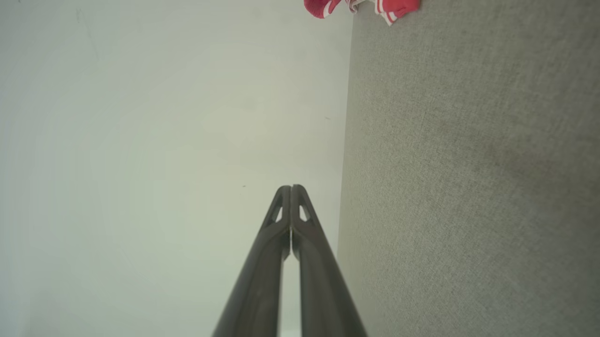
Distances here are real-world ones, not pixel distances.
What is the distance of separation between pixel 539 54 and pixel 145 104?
0.669 m

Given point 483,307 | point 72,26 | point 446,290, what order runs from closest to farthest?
point 483,307, point 446,290, point 72,26

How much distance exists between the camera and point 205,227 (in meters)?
0.730

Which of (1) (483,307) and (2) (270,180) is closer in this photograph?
(1) (483,307)

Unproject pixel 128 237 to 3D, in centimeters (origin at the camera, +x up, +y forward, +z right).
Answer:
(-16.2, 73.3, -54.8)

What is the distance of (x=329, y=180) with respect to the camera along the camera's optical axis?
2.216 feet

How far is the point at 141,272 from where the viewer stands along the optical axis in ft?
2.600

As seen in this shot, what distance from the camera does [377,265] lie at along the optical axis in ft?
1.014

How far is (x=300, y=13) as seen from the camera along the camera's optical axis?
0.474 metres

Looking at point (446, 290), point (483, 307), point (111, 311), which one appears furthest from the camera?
point (111, 311)

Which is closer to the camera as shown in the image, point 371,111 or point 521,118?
point 521,118

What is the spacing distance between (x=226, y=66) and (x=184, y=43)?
0.095 meters

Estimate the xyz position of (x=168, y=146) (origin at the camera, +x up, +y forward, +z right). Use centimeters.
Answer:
(10.7, 60.1, -34.1)

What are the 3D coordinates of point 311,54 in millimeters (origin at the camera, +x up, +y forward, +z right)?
(300, 513, 31)

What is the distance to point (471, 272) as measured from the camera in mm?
156

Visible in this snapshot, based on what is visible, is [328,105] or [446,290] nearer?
[446,290]

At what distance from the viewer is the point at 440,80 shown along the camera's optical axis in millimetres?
166

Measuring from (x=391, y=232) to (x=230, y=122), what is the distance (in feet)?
1.560

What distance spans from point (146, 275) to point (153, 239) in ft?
0.509

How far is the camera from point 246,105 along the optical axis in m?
0.561

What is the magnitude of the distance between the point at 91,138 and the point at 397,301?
757 mm

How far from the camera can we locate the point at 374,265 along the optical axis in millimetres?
319

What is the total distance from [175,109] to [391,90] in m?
0.516
